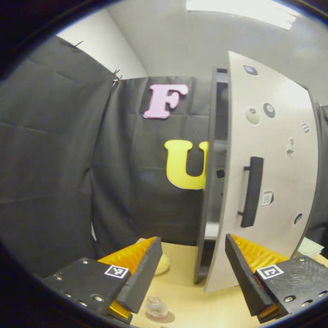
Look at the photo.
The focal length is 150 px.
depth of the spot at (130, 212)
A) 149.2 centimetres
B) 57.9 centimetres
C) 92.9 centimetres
C)
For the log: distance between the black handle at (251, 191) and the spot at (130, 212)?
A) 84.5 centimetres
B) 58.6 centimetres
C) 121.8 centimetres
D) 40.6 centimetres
A)
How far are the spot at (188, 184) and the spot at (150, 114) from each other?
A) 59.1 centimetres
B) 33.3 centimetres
A)
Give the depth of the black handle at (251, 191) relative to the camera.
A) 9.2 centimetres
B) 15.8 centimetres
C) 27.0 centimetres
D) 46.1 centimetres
C)
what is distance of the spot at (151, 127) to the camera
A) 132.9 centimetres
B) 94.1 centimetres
B)
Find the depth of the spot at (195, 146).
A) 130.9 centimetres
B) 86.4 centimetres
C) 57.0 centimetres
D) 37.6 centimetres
B)
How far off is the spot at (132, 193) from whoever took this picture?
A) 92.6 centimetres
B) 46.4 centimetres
A)
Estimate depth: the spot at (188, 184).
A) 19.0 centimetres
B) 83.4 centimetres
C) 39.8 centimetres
B)
